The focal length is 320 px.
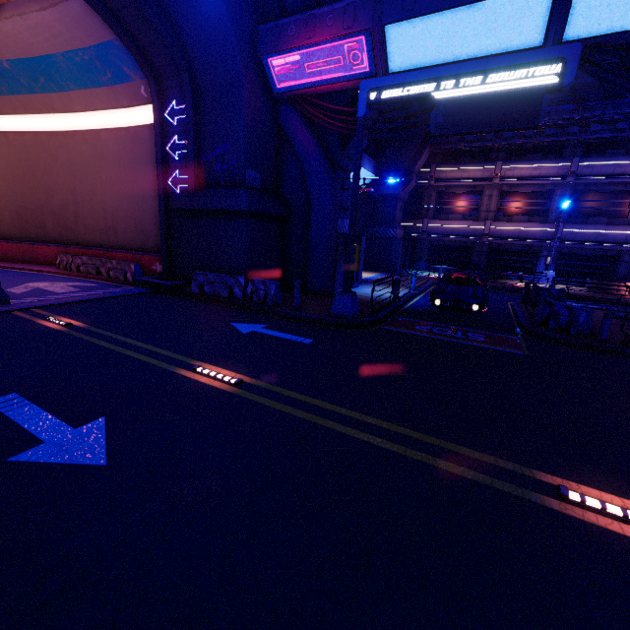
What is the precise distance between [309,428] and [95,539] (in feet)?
8.99

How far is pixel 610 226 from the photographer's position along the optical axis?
75.6ft

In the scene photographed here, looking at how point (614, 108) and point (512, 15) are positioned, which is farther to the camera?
point (614, 108)

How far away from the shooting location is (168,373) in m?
6.35

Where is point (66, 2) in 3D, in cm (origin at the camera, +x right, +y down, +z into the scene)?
(-960, -1208, 1217)

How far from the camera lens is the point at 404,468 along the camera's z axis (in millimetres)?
4102

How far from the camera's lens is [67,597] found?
2.47 m

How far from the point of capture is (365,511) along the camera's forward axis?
11.2 ft

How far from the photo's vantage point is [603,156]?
2314cm

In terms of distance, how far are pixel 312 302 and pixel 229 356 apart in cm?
605

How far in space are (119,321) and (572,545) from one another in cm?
1085

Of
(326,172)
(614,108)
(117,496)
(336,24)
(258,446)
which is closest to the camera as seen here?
(117,496)

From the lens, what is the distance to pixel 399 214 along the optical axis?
27766 millimetres

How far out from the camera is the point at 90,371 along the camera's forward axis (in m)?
6.23

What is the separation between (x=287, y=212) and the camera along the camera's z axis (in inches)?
589

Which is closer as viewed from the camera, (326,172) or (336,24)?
(336,24)

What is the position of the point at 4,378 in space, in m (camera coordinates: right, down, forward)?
(-5.68, 1.16, 5.76)

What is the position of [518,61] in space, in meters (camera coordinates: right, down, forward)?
(4.95, -6.17, 7.66)

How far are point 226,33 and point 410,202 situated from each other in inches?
889

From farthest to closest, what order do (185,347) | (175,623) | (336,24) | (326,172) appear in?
(326,172) > (336,24) > (185,347) > (175,623)

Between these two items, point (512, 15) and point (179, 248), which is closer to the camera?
point (512, 15)

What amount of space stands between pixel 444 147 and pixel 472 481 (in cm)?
2724

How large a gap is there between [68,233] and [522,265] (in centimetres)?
3363
